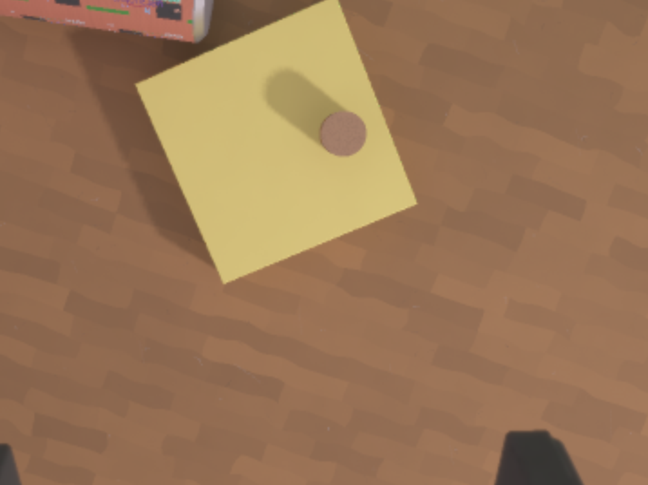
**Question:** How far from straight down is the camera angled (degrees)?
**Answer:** About 10 deg.

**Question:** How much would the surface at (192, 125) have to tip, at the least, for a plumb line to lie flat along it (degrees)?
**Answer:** About 90 deg.

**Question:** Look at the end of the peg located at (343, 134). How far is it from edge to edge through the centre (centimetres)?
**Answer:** About 2.4 cm.

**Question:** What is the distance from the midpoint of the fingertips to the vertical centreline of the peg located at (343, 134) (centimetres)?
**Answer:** About 6.2 cm.

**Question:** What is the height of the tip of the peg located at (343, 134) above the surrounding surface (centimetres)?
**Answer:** About 1.9 cm.

